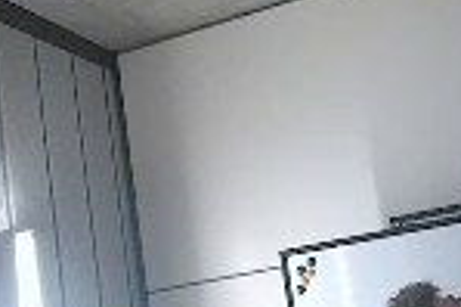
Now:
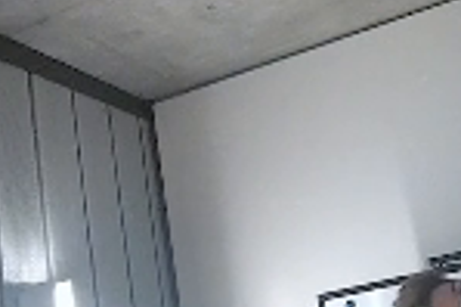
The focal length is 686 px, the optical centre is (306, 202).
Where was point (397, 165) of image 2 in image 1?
[362, 125]
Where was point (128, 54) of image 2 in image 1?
[92, 2]
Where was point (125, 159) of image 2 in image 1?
[88, 110]
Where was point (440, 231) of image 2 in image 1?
[403, 191]
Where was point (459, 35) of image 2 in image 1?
out of view
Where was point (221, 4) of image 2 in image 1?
out of view
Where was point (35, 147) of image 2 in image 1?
out of view
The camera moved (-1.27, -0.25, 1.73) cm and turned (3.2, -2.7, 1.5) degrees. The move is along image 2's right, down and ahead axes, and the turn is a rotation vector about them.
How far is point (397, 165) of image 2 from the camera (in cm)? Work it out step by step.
Match in image 1: (362, 125)
Lens distortion: small, but non-square pixels can throw off triangulation
Depth by eye ≈ 237.2 cm
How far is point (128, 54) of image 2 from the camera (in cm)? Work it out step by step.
Match in image 1: (92, 2)
Lens distortion: small, but non-square pixels can throw off triangulation
Depth by eye ≈ 228.1 cm
